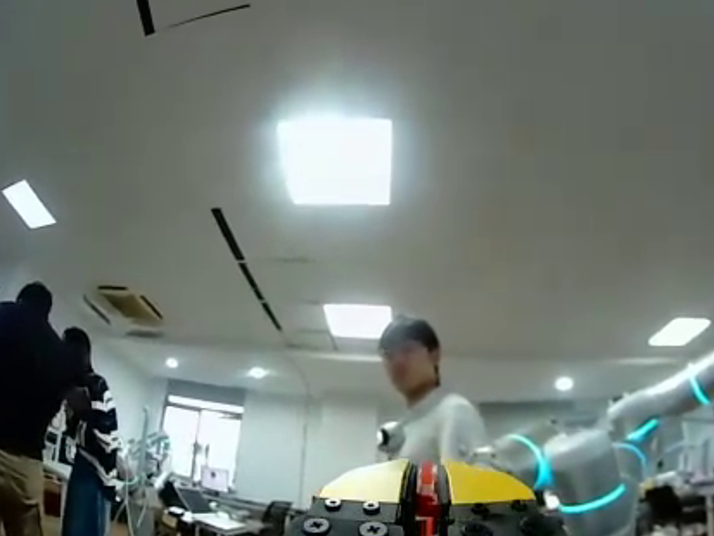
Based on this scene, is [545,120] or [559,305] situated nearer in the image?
[545,120]

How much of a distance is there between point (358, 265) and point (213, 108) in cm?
152.0

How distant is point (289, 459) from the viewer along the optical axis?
4435 millimetres

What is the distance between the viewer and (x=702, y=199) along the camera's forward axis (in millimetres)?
1611

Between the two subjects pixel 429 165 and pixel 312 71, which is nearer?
pixel 312 71

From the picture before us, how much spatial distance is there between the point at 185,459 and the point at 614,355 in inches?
243.69

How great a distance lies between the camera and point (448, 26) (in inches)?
50.44

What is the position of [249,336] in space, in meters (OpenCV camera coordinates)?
(-1.202, 0.719, 3.890)

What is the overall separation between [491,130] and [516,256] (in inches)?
42.72

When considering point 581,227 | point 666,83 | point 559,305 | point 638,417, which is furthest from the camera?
point 559,305

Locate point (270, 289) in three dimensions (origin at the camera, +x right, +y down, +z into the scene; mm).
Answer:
(-740, 171, 3066)

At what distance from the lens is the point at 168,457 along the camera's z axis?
259.3 centimetres

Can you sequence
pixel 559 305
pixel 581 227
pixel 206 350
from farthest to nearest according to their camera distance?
pixel 206 350
pixel 559 305
pixel 581 227

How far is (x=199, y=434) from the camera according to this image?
4788mm

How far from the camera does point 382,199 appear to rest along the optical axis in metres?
2.112

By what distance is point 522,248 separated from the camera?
234.7cm

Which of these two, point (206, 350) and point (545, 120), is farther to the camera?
point (206, 350)

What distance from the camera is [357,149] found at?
183.0 cm

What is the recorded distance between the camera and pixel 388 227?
7.701ft

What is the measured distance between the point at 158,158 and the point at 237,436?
4.104 m

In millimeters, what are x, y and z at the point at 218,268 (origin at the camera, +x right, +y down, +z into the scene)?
(-1141, -13, 2865)

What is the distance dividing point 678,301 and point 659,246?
110.8cm

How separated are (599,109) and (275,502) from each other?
3.569 m
